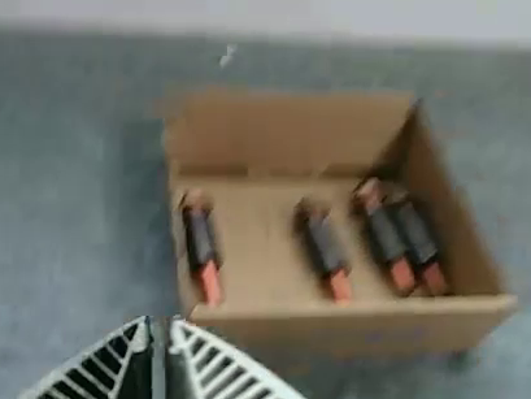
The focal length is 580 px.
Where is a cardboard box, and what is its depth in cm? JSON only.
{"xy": [261, 151], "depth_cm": 35.9}
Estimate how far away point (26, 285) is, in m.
0.319
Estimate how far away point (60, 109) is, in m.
0.410
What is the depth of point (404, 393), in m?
0.293
